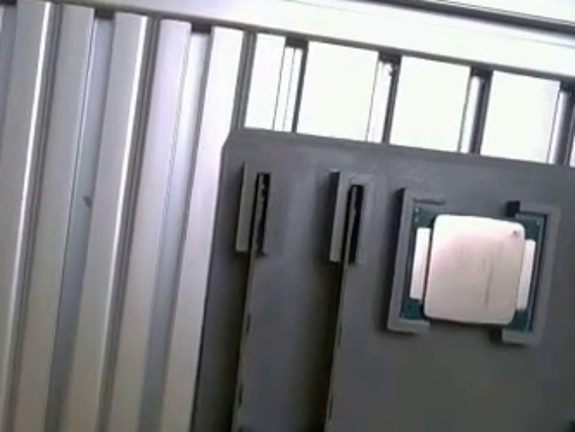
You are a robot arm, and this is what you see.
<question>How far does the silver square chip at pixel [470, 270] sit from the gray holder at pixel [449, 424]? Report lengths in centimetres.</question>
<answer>6.8</answer>
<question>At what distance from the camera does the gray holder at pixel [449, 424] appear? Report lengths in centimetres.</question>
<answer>28.8</answer>
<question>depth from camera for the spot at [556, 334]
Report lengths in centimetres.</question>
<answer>29.3</answer>
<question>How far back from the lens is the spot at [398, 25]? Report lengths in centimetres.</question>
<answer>29.8</answer>
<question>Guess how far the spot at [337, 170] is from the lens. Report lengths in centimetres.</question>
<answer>28.6</answer>
